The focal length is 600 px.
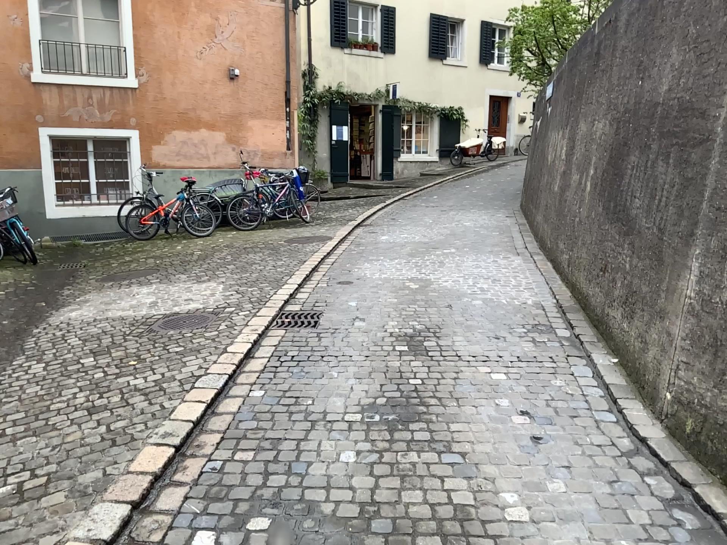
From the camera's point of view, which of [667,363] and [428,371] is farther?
[428,371]

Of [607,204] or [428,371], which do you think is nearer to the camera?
[428,371]

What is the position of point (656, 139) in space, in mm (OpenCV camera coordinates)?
(1811, -812, 3666)

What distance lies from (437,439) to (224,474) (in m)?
1.02

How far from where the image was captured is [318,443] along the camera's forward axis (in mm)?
2969

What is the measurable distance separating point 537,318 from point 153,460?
10.5 ft

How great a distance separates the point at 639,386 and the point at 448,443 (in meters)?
1.26

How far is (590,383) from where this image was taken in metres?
3.56

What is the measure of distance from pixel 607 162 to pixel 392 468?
3273 mm

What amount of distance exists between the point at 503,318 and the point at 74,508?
3405 millimetres

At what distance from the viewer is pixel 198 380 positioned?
12.1ft

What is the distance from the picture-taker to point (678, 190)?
3.18m

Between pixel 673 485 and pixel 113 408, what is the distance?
2.81m

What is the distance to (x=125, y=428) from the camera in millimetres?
3084

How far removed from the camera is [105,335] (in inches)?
190

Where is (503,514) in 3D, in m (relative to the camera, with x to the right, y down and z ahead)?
(0.58, 0.96, 2.40)

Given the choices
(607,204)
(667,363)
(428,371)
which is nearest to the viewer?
(667,363)

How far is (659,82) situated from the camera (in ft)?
12.3

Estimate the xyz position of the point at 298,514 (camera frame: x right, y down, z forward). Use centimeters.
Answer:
(-24, 96, 241)

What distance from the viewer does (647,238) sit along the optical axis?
3590mm

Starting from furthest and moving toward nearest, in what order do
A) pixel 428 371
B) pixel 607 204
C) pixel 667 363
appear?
pixel 607 204
pixel 428 371
pixel 667 363

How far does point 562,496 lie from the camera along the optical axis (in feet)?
8.20
